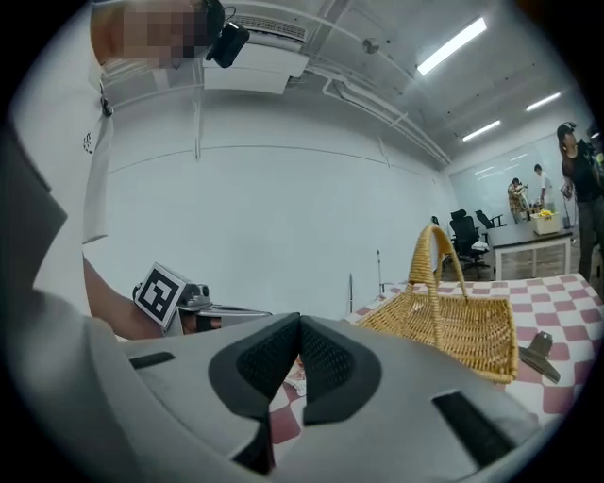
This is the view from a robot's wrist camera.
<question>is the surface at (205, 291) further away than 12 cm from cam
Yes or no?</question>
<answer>Yes.</answer>
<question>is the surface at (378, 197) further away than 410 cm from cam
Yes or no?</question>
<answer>No.</answer>
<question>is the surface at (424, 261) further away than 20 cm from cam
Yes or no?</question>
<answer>No.</answer>
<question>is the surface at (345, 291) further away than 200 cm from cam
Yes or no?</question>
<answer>No.</answer>
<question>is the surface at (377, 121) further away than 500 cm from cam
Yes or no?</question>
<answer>No.</answer>
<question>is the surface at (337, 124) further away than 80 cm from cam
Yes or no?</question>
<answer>Yes.</answer>
